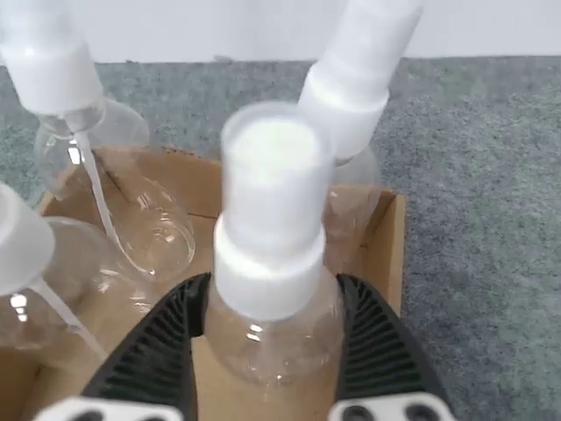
> Depth estimate for the surface at (x=266, y=21), please. I need it in millimeters. Just the number.
329
> Camera-to-surface at (x=440, y=171) range? I need it in millimeters. Just the number.
274
> Depth reading at the surface at (x=185, y=31)? I need it in millimeters. Just the number.
340
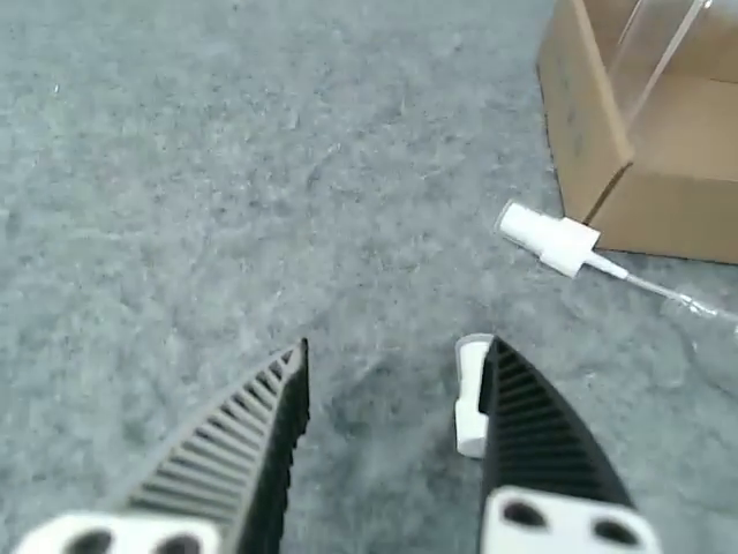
> Depth estimate for the surface at (x=663, y=225), please. I need it in millimeters. Just the number.
203
> Camera-to-surface at (x=452, y=255) range? I need it in millimeters. Just the number.
208
> Depth reading at the surface at (x=257, y=321)? I need it in millimeters. Just the number.
188
